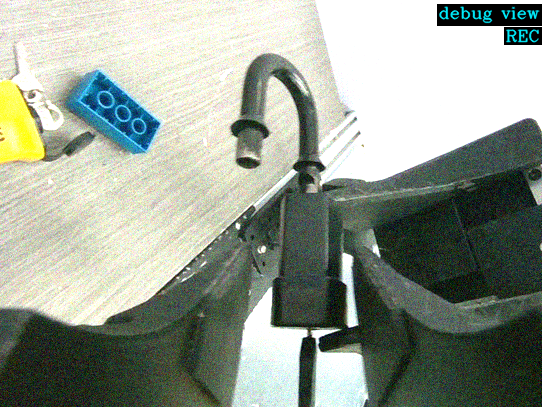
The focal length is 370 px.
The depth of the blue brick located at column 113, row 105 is 12.0 inches.
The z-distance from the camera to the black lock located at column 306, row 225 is 5.1 inches.
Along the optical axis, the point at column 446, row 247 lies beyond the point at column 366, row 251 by 2.1 inches.
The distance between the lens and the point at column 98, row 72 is 11.2 inches.
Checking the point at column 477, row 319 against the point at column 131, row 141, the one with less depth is the point at column 477, row 319.
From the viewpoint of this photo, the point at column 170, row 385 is 2.6 inches away.
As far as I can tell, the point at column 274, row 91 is 19.9 inches from the camera.
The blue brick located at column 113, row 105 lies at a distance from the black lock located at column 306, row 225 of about 9.4 inches.
